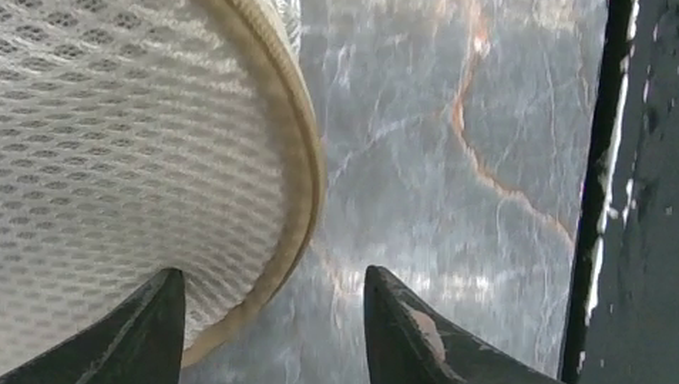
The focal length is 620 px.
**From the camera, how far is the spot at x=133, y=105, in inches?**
4.4 inches

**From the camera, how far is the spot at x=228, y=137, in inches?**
4.7 inches

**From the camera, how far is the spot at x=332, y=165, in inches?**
8.0 inches

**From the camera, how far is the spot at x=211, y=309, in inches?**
6.0 inches

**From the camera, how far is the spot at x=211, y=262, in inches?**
5.6 inches

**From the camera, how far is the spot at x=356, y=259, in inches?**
8.2 inches

